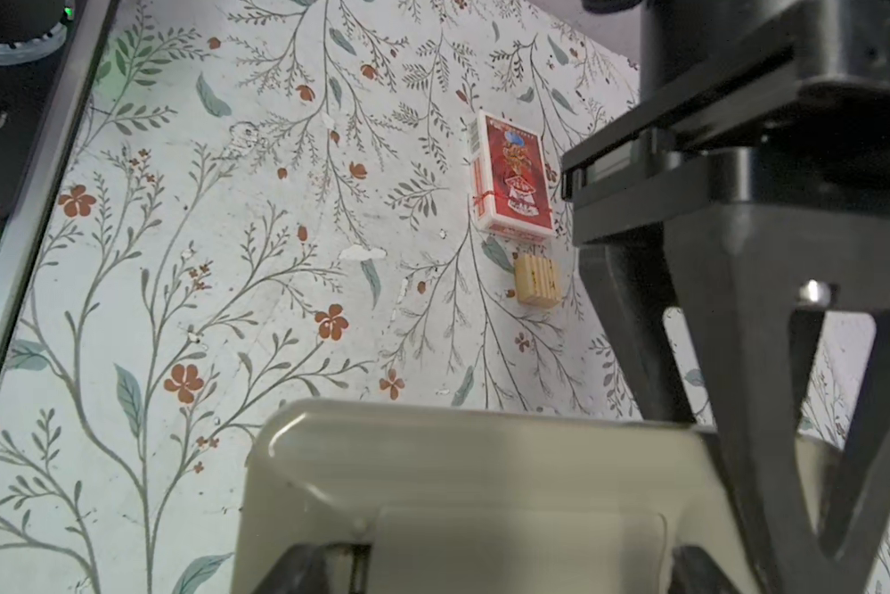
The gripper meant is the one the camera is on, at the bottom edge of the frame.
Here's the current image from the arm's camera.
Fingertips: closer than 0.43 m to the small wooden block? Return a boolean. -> True
